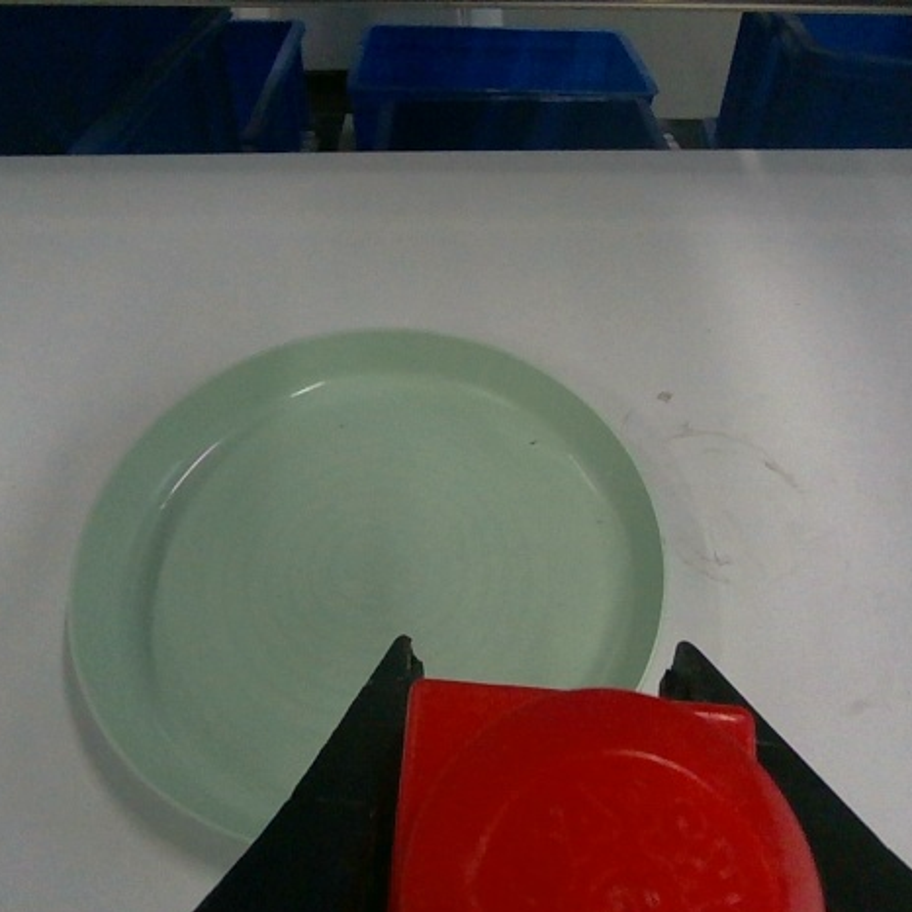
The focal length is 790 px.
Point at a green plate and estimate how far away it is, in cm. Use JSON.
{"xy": [359, 490], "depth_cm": 27.7}
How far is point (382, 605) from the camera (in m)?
0.25
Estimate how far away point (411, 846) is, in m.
0.06
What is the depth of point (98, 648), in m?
0.23
